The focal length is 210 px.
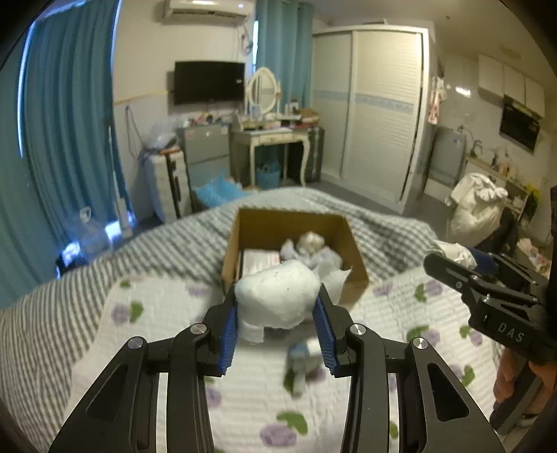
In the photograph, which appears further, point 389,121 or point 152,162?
point 389,121

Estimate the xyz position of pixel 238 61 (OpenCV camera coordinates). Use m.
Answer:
(-0.379, -1.762, 1.639)

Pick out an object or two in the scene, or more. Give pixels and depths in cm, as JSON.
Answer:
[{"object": "cotton wad", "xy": [277, 294], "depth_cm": 10.1}]

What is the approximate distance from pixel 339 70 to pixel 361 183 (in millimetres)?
1412

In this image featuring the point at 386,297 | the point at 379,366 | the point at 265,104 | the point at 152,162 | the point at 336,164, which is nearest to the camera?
the point at 379,366

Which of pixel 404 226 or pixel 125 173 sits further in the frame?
pixel 125 173

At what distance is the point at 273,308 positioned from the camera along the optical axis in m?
0.100

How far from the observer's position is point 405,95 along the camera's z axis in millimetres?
1480

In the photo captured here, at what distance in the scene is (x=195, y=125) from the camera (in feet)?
4.896

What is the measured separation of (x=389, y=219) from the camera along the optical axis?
20.16 inches

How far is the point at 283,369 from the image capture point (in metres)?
0.277

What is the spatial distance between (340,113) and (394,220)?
2213 mm

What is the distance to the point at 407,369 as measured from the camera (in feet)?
0.181

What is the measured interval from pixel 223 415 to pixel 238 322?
22.3 centimetres

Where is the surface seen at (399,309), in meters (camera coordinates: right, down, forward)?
(0.244, 0.149, 0.357)

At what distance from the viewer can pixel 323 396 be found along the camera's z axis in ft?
0.792

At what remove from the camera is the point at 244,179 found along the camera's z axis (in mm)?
2134

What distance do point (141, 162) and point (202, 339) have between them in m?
2.020
